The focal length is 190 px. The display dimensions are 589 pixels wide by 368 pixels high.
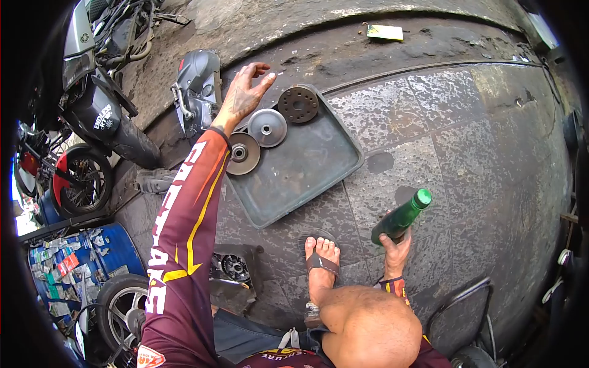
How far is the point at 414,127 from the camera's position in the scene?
45.6 centimetres

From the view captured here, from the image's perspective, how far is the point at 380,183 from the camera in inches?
19.26

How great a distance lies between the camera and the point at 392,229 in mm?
336

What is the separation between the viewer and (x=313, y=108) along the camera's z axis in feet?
1.543

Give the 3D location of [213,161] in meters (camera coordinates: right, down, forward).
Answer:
(-0.141, -0.033, 0.271)

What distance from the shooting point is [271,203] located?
54.4 cm

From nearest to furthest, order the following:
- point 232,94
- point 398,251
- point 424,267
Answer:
point 232,94 → point 398,251 → point 424,267

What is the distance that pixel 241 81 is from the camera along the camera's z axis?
0.290m

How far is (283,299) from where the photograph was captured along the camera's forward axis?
0.582 metres

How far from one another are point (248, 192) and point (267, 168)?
0.310 feet

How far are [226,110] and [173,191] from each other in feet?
0.520

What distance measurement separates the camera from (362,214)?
0.508 m

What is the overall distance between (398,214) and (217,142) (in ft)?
1.099

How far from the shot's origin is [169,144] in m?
0.664

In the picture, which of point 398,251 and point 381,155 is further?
point 381,155

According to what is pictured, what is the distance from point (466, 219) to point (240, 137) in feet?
2.472

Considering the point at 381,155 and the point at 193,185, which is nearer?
the point at 193,185

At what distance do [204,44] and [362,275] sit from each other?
1.136m

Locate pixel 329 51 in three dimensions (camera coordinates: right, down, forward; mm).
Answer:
(92, -459, 542)

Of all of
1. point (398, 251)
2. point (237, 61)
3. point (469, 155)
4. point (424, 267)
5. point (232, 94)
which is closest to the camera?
point (232, 94)

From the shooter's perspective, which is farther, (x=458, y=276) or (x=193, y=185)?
(x=458, y=276)

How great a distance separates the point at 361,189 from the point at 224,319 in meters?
0.525

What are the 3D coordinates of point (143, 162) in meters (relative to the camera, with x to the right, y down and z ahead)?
(-0.575, -0.074, 0.495)
